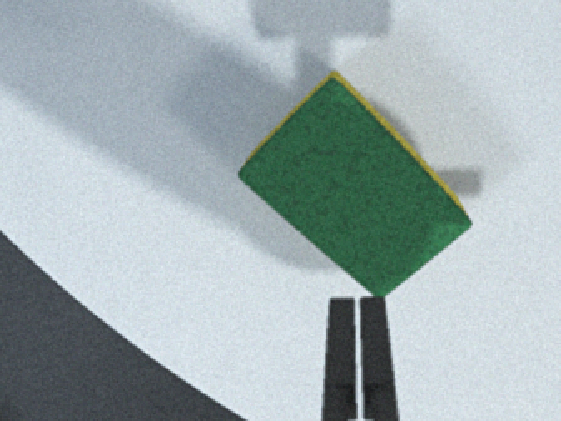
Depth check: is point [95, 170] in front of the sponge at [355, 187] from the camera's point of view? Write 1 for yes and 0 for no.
0
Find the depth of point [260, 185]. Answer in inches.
It's 7.4 inches away.
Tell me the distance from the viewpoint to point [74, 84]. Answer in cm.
Roughly 21.4 centimeters.
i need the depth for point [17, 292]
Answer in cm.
It's about 28.1 centimeters away.
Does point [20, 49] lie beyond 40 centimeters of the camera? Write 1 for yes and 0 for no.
0
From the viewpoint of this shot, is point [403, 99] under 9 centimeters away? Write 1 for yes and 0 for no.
0
